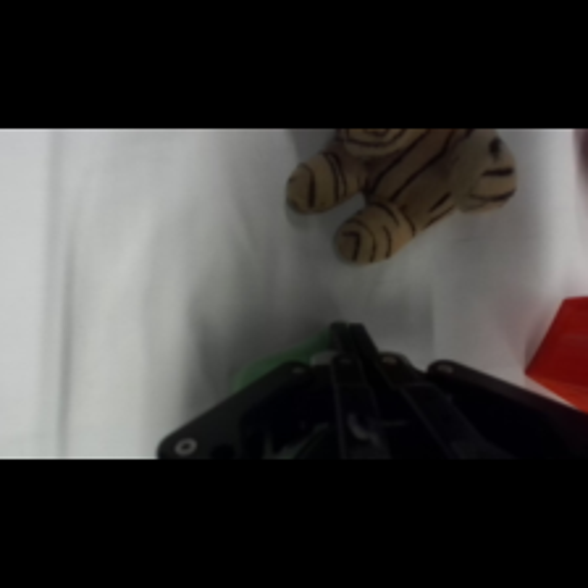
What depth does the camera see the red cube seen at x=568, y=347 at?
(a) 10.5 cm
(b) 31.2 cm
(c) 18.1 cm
c
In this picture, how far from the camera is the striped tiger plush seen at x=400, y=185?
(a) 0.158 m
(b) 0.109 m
a
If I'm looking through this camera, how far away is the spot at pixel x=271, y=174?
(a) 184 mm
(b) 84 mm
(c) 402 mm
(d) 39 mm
a
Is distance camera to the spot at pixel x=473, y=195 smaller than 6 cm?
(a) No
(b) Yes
a
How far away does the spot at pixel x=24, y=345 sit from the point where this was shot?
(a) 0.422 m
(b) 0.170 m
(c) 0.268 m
b
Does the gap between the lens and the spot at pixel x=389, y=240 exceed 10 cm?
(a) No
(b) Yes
b
